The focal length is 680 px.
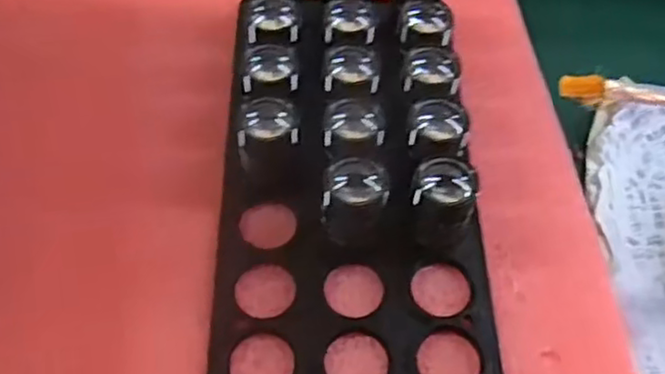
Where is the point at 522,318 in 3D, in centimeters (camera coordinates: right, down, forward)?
(6.9, 4.8, 24.8)

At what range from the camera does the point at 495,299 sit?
9.95 inches

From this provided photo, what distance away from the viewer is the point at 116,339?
0.24m

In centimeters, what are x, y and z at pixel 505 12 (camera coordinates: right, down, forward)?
(8.4, -8.5, 32.9)

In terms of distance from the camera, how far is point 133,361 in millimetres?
235

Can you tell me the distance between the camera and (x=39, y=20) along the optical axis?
1.021ft

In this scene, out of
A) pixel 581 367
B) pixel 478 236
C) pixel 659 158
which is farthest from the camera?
pixel 659 158

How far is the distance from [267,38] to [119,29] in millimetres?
80

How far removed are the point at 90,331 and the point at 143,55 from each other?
131 mm

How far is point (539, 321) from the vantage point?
24.7cm

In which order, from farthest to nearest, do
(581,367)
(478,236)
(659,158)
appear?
(659,158) → (478,236) → (581,367)

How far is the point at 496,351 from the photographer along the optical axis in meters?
0.24

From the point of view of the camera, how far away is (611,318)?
24.8cm

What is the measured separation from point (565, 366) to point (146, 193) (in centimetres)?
17.3

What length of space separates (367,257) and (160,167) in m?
0.10

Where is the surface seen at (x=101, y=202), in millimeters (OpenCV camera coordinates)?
(-92, 6, 274)

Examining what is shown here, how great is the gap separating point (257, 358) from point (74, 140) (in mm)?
123

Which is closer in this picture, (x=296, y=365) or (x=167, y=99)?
(x=296, y=365)

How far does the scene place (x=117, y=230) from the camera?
27.0 centimetres

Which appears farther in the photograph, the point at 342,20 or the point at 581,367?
the point at 342,20

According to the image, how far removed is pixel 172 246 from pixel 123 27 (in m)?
0.11

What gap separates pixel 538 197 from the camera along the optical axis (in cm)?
27.5

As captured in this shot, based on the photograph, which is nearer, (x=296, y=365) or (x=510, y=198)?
(x=296, y=365)
